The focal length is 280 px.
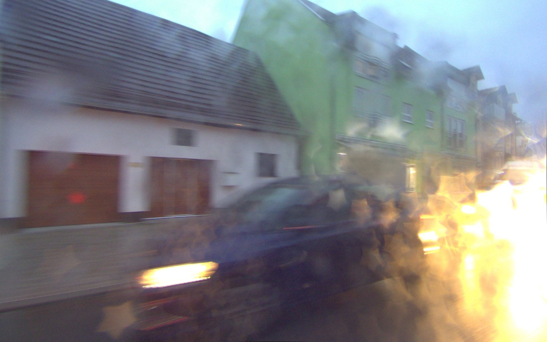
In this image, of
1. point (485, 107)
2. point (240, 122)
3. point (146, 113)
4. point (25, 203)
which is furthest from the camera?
point (485, 107)

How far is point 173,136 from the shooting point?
10.0 metres

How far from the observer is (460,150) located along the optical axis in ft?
67.7

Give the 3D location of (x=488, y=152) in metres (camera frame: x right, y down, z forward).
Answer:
(20.75, -1.97, 27.29)

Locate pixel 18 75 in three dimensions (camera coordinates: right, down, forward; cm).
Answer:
(-684, -249, 745)

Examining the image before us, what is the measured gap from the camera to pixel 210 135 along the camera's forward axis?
10.7 meters

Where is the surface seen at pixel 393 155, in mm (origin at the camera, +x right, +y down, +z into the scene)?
(6716, -949, 15969)

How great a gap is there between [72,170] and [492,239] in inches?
463

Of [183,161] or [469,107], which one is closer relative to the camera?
[183,161]

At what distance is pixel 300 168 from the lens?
13.7 meters

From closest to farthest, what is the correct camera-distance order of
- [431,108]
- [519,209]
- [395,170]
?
[519,209]
[395,170]
[431,108]

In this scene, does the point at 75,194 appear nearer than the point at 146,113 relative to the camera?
Yes

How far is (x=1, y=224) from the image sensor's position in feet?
23.8

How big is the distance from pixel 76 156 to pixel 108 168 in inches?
35.9

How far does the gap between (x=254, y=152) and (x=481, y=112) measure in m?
23.6

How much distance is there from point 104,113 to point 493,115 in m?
30.3

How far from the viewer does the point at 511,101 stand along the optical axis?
103 ft

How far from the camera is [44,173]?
8.03 meters

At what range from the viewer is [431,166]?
19796 millimetres

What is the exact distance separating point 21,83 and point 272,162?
8.70 m

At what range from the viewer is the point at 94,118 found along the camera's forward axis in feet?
27.8

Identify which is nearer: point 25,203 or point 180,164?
point 25,203

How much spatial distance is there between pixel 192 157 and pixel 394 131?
11388mm
